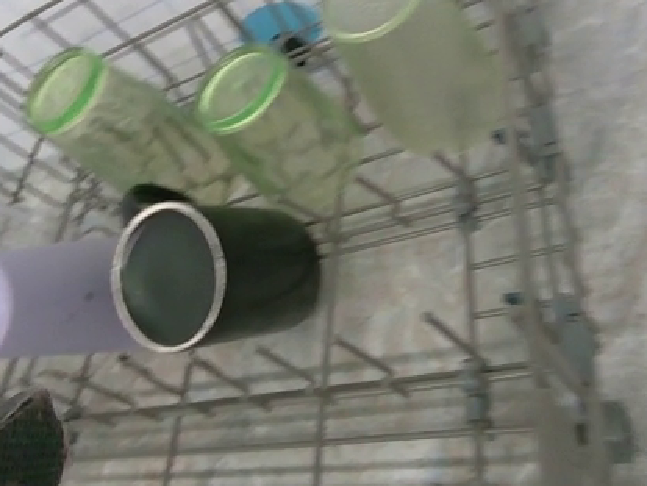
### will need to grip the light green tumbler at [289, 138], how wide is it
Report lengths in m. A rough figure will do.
0.07 metres

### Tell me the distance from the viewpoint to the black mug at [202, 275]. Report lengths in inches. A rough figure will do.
12 inches

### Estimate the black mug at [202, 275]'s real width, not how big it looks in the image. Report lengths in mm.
73 millimetres

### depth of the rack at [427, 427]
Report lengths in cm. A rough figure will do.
33 centimetres

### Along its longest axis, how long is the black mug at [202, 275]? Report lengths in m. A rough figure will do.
0.13 metres

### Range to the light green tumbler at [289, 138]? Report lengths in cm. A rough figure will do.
37 centimetres

